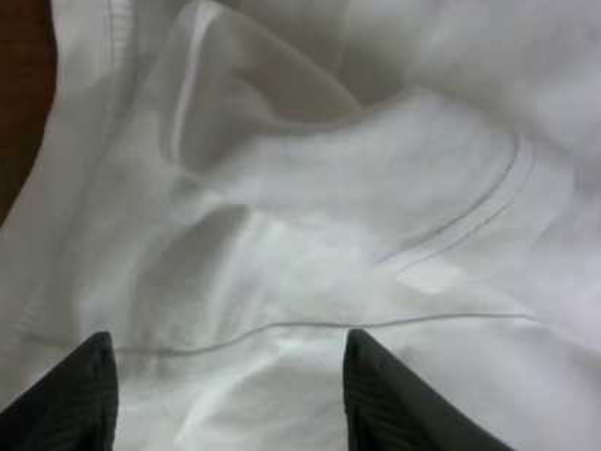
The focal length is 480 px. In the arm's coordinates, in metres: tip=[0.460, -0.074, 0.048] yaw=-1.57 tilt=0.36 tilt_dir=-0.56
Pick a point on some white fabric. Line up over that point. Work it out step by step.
White fabric: pixel (263, 210)
Where the gripper would land: (199, 275)
Gap right in the image ≈ 0.019 m
Gap up in the image ≈ 0.020 m
Image right, in the arm's axes = (cos(yaw), sin(yaw)) = (cos(-1.57), sin(-1.57)) = (0.001, -1.000)
Image up, in the arm's axes = (-sin(yaw), cos(yaw)) = (1.000, 0.001)
Move = gap right × image right + gap up × image up = 0.019 × (0.001, -1.000) + 0.020 × (1.000, 0.001) = (0.020, -0.019) m
Goal = tip + move = (0.460, -0.074) + (0.020, -0.019) = (0.480, -0.093) m
Length of the move = √(0.020² + (-0.019)²) = 0.028 m
Lined up already (within 0.02 m)? 0.028 ≥ 0.02, so no
